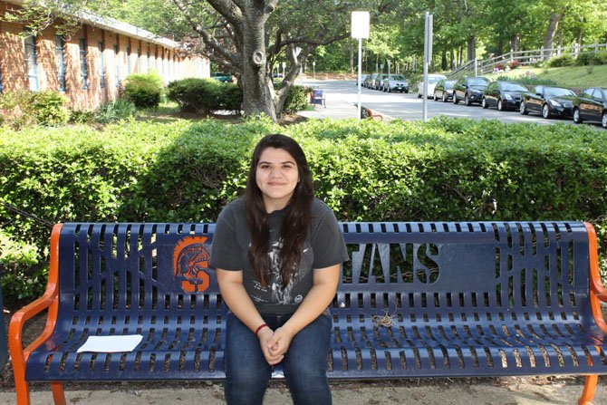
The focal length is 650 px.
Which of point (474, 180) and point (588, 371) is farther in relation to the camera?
point (474, 180)

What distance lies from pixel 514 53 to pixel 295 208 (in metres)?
61.5

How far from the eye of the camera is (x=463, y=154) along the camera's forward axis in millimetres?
4855

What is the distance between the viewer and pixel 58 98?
65.8ft

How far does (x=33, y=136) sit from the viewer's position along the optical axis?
17.4 ft

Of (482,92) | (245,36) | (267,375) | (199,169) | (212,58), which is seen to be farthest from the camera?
(482,92)

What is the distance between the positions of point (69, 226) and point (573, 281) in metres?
3.10

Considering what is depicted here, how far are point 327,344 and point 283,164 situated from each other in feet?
2.94

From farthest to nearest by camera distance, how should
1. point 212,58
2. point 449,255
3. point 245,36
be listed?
point 212,58 > point 245,36 > point 449,255

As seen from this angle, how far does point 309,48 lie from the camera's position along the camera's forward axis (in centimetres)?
3027

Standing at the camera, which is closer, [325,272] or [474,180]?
[325,272]

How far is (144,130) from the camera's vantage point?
6.12 m

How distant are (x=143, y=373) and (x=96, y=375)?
238mm

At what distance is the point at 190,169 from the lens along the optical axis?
4.86m

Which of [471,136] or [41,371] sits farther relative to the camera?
[471,136]

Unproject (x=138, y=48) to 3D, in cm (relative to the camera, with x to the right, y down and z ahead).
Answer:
(-957, -892, 3769)

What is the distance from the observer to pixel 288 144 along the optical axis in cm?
319

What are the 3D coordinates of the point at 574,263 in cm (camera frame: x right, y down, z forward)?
(167, 37, 399)

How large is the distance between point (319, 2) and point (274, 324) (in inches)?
872

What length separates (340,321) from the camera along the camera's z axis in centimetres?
390

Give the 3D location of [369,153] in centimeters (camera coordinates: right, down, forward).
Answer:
(50, -37, 495)

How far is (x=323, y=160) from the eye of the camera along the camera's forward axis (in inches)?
191

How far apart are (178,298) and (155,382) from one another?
0.55 m
